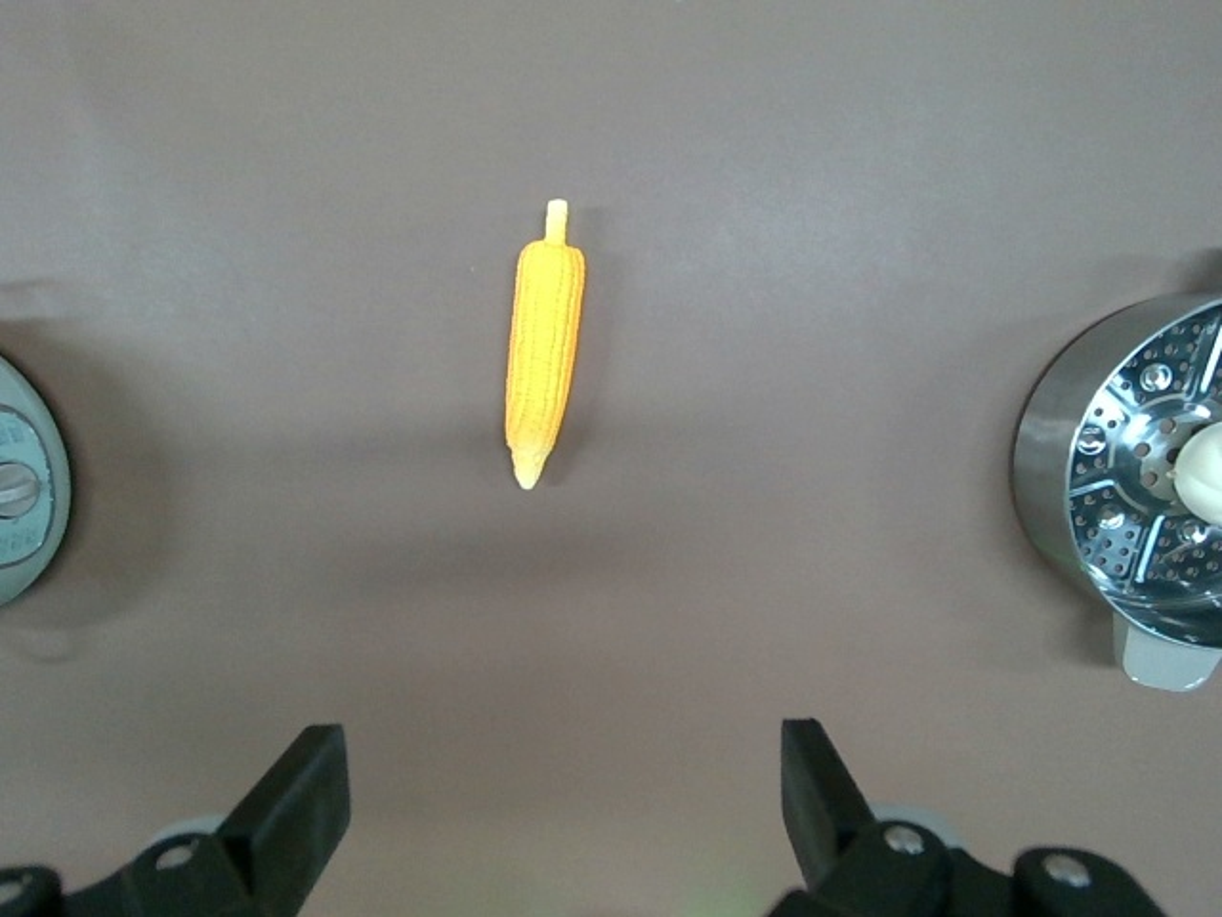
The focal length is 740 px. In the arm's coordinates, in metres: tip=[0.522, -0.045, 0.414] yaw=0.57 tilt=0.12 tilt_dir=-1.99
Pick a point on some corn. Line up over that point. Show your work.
Corn: at (548, 266)
Spot straight below the gripper: (650, 440)
Error right in the picture ≈ -0.069 m
Error up in the picture ≈ 0.130 m
Picture right, in the arm's axes = (cos(yaw), sin(yaw)) = (cos(0.57), sin(0.57)) = (0.842, 0.540)
Picture up, in the arm's axes = (-sin(yaw), cos(yaw)) = (-0.540, 0.842)
Move = error right × picture right + error up × picture up = -0.069 × (0.842, 0.540) + 0.130 × (-0.540, 0.842) = (-0.128, 0.072) m
New position = tip + move = (0.522, -0.045) + (-0.128, 0.072) = (0.394, 0.027) m
Length of the move = √((-0.128)² + 0.072²) = 0.147 m
Lined up before moving (within 0.02 m)? 0.147 ≥ 0.02, so no
